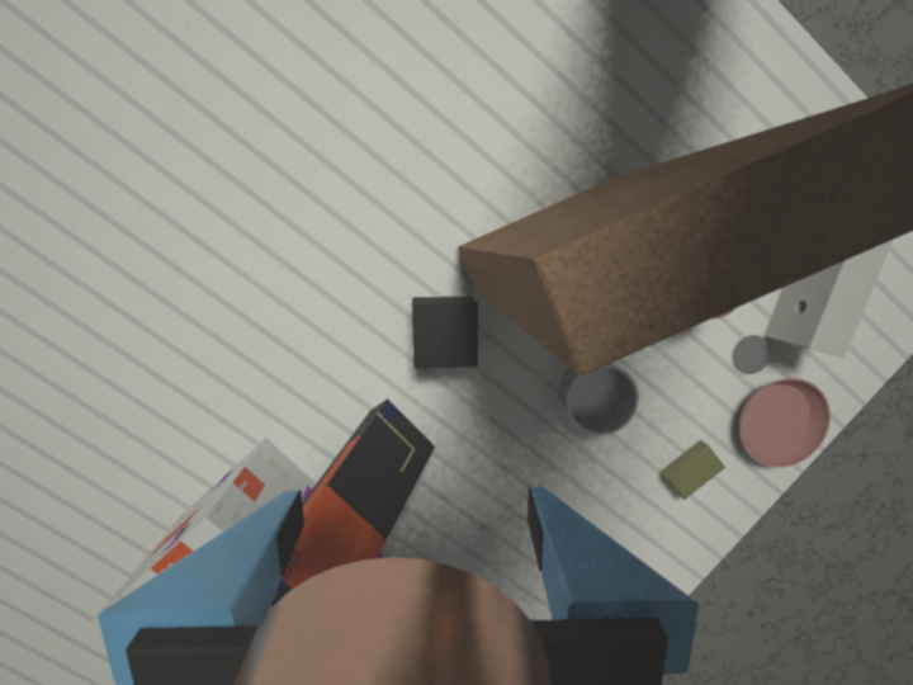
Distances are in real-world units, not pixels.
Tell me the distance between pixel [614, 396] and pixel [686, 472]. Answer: 2.7 inches
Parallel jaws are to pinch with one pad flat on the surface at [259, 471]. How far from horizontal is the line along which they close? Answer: 0 degrees
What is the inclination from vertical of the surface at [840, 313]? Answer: 90 degrees
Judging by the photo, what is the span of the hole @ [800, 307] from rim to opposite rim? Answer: 0.3 inches
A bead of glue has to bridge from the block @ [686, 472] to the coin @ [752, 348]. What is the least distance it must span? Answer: 2.0 inches
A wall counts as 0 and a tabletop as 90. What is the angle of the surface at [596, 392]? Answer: 90 degrees
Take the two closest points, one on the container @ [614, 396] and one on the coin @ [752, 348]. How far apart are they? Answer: 2.9 inches
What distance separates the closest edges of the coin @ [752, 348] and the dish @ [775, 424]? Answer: 0.3 inches
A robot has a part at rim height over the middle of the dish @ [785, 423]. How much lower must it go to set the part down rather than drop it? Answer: 0.4 inches
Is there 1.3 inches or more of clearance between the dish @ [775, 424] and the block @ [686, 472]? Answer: no
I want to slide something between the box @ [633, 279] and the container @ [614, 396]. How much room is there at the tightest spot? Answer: 2.6 inches
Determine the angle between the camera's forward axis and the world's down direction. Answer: 12 degrees
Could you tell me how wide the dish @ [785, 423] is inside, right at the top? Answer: 2.3 inches
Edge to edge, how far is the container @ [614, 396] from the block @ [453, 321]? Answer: 2.3 inches
